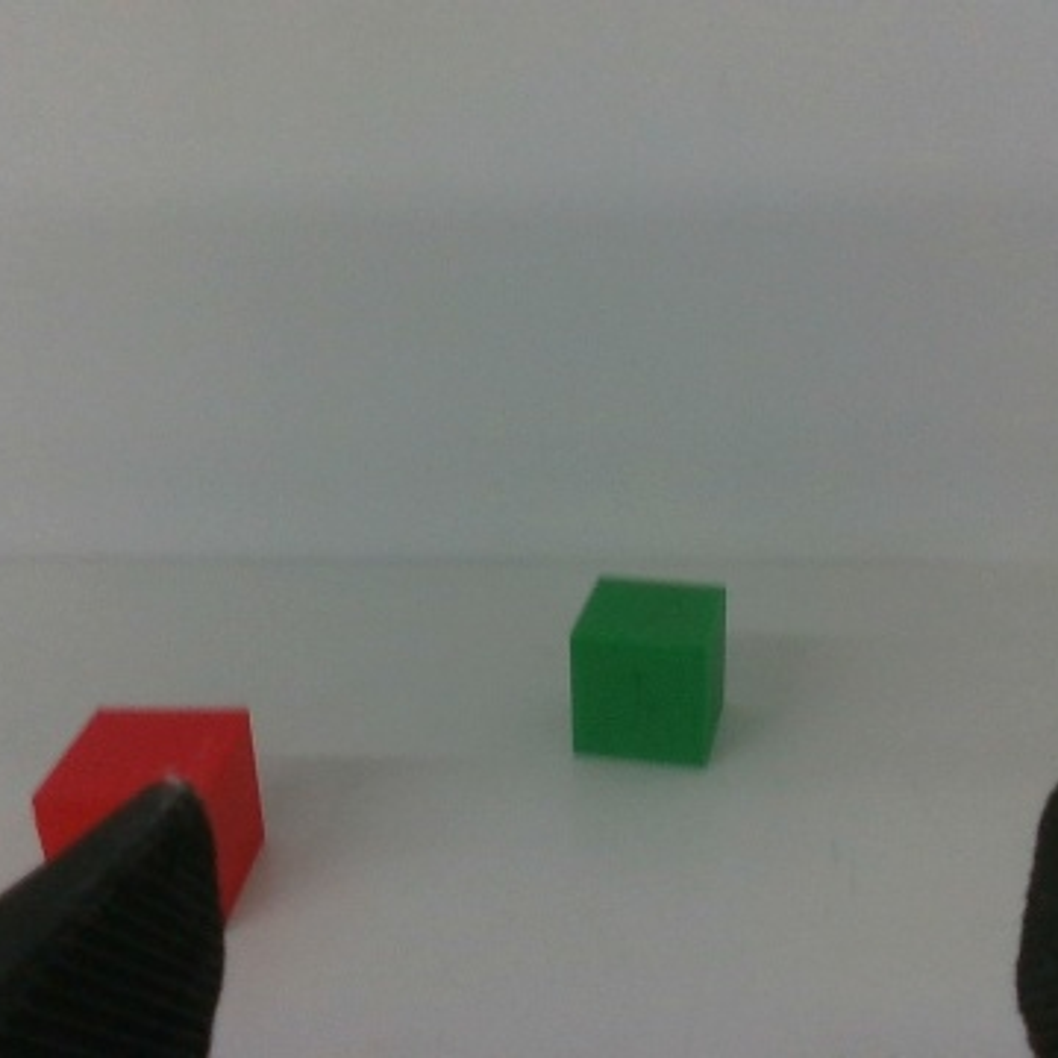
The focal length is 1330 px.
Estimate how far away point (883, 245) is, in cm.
58.9
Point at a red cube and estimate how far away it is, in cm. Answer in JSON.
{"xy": [166, 745], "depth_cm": 41.5}
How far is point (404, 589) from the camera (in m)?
0.614
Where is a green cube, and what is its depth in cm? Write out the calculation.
Position in the image: (650, 668)
Edges: (648, 580), (648, 762)
Apparent size = 762 − 580 = 182 px
Actual size ≈ 6.9 cm
Depth = focal length × actual size ÷ apparent size = 1330 × 6.9 ÷ 182 = 50.4 cm
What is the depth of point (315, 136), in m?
0.579
